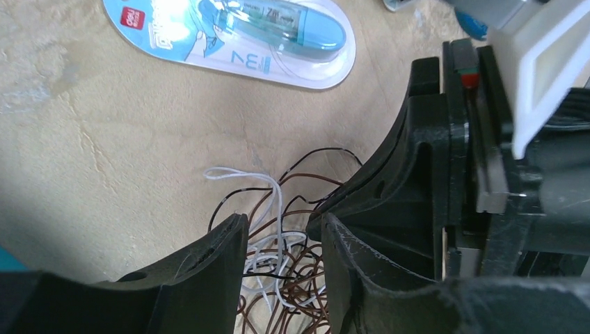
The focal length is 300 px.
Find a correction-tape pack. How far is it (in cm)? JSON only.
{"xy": [281, 41], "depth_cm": 20.0}
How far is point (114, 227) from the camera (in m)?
0.176
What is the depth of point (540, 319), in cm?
3.0
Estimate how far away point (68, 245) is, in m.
0.168
